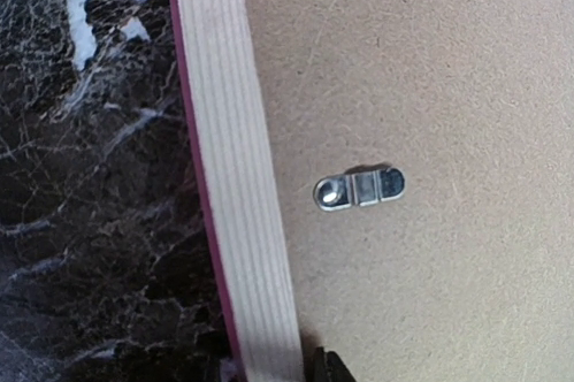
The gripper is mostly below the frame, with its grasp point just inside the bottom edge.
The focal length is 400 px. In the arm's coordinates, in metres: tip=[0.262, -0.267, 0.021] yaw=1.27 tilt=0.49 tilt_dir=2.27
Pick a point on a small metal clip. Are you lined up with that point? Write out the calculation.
Small metal clip: at (377, 185)
Spot straight below the gripper: (266, 370)
Offset right in the picture ≈ 0.033 m
Offset up in the picture ≈ 0.047 m
Picture right, in the arm's axes = (cos(yaw), sin(yaw)) = (cos(1.27), sin(1.27)) = (0.296, 0.955)
Picture up, in the arm's axes = (-sin(yaw), cos(yaw)) = (-0.955, 0.296)
Move = offset right * picture right + offset up * picture up = 0.033 * (0.296, 0.955) + 0.047 * (-0.955, 0.296) = (-0.035, 0.045) m
Goal = tip + move = (0.262, -0.267) + (-0.035, 0.045) = (0.227, -0.222) m
Length of the move = sqrt((-0.035)^2 + 0.045^2) = 0.057 m
Lined up (within 0.02 m)? 0.057 >= 0.02, so no
